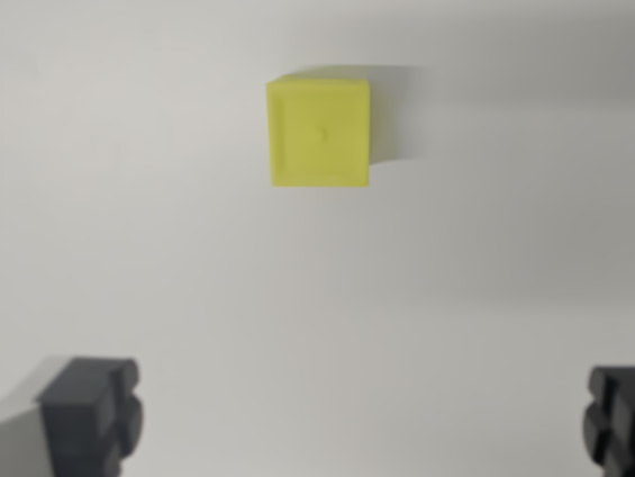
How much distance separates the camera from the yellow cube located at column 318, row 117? 30.1 cm.
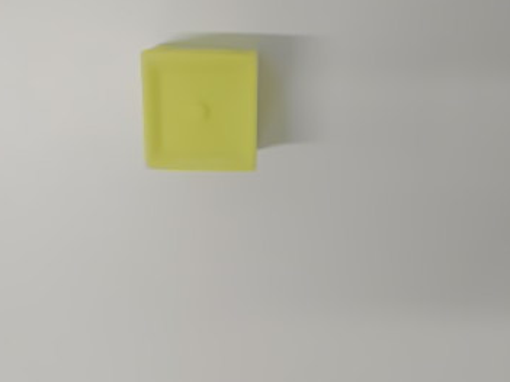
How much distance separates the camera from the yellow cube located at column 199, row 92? 34.6 cm.
